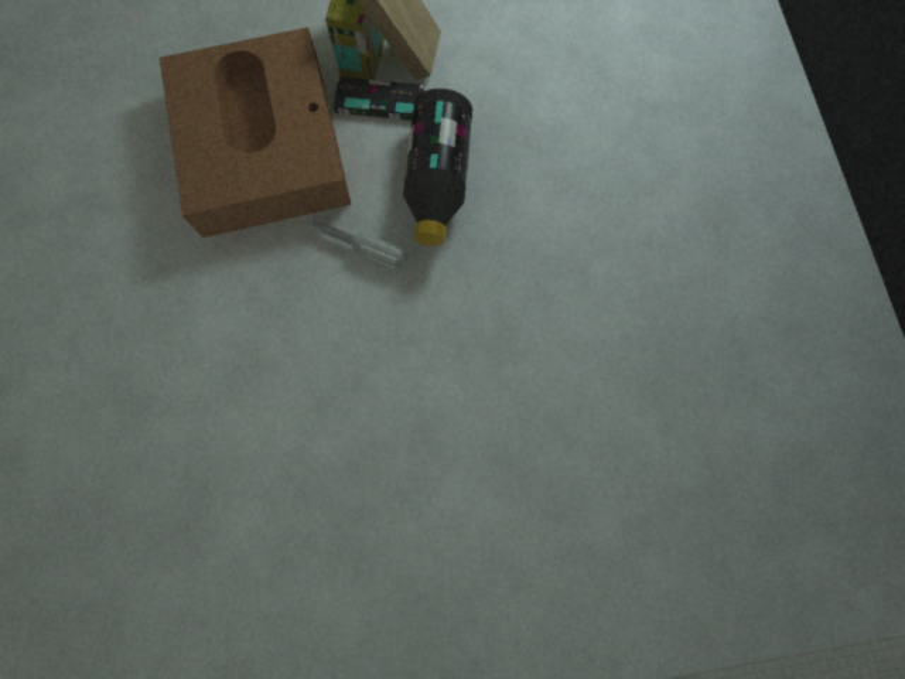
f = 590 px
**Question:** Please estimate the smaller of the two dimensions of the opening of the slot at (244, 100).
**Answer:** roughly 5.0 centimetres

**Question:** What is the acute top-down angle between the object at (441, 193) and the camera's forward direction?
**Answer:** roughly 4 deg

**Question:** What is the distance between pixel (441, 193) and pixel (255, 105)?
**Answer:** roughly 23.6 centimetres

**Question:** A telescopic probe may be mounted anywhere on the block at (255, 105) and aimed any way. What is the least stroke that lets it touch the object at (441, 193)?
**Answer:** roughly 5.6 centimetres

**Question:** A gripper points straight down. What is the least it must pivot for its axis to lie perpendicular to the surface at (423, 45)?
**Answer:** roughly 62 deg

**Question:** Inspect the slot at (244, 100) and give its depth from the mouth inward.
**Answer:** roughly 3.1 centimetres

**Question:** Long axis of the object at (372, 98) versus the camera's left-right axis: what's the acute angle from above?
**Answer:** roughly 6 deg

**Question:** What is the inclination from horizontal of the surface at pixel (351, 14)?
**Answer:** roughly 2 deg

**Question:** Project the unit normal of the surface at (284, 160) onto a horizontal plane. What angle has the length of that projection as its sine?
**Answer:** roughly 0 deg

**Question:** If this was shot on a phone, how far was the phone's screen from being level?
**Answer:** roughly 15 deg

